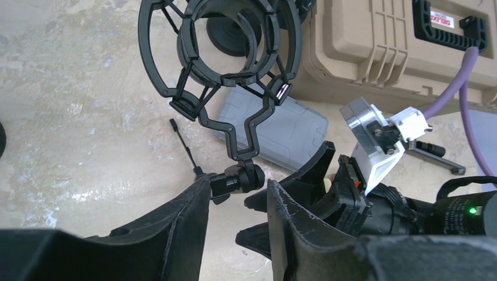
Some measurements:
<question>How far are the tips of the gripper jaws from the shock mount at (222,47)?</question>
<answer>390 millimeters</answer>
